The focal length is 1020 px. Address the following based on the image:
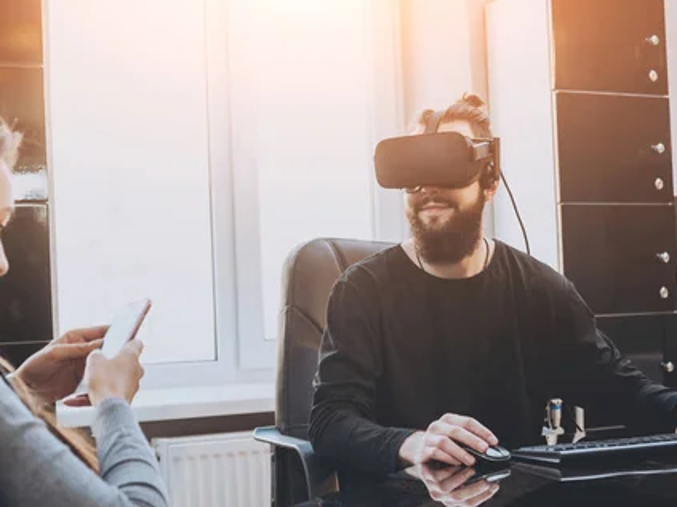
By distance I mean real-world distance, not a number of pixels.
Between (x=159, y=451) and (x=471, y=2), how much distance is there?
5.48 feet

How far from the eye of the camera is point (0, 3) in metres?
2.38

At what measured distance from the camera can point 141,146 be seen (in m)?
3.13

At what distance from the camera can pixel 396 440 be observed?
1.54 meters

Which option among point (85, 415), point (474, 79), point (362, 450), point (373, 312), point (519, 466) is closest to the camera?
point (519, 466)

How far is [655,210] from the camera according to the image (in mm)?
3002

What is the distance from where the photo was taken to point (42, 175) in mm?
2422

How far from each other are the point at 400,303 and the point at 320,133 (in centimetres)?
151

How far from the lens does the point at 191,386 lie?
125 inches

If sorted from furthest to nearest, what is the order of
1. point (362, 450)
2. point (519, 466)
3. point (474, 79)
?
point (474, 79) > point (362, 450) > point (519, 466)

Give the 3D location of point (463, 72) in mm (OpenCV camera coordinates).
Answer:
(393, -569, 3199)

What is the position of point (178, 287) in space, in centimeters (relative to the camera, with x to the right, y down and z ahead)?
(-50, 11, 318)

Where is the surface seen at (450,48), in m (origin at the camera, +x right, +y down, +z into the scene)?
(0.36, -0.65, 3.23)

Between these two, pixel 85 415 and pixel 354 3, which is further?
pixel 354 3

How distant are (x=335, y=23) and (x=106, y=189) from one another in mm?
955

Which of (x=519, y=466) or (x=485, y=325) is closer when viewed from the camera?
(x=519, y=466)

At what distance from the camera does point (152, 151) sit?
314cm

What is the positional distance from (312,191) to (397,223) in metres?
0.30

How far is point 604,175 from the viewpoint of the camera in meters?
2.95

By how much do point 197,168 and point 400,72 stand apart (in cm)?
77

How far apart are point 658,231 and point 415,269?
51.3 inches

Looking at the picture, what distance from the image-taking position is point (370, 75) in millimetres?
3410
